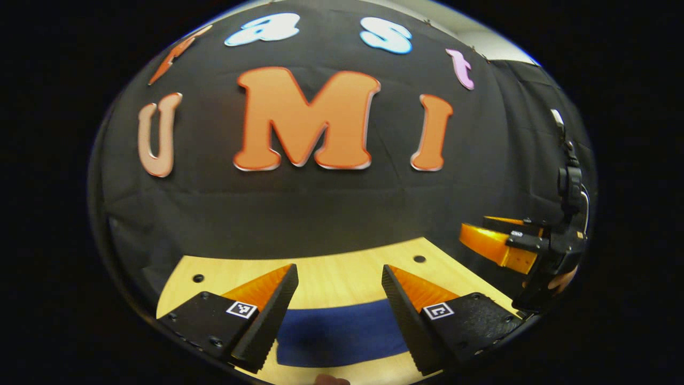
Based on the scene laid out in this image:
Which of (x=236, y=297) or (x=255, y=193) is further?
(x=255, y=193)

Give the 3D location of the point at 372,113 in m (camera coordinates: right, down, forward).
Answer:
(0.081, -0.240, 0.392)

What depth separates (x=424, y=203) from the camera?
20.08 inches

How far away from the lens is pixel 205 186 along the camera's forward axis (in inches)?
14.84

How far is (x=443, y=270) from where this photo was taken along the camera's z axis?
0.44 meters

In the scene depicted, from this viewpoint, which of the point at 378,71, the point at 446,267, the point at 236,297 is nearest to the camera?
the point at 236,297

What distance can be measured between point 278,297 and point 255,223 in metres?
0.44

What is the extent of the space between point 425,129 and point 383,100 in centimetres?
15.0

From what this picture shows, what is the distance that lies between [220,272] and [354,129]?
26.89 inches

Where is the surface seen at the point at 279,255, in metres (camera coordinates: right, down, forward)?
(-0.215, 0.239, 0.540)

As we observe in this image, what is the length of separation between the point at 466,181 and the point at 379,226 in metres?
0.36

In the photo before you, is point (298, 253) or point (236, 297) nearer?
point (236, 297)

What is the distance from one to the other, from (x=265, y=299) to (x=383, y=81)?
52.5cm

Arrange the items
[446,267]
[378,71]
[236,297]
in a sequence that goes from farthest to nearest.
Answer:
[446,267] → [378,71] → [236,297]

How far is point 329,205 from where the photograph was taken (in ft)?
1.61

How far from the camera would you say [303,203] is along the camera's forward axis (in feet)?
1.55

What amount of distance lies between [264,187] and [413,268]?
505 mm

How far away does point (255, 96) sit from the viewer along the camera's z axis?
0.971 ft

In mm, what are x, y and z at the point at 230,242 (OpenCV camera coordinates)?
(-382, 185, 482)

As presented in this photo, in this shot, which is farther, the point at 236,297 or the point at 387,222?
the point at 387,222

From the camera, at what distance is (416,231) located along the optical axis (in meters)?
0.56

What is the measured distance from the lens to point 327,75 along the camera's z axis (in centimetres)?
32.1

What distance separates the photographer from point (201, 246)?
1.520ft
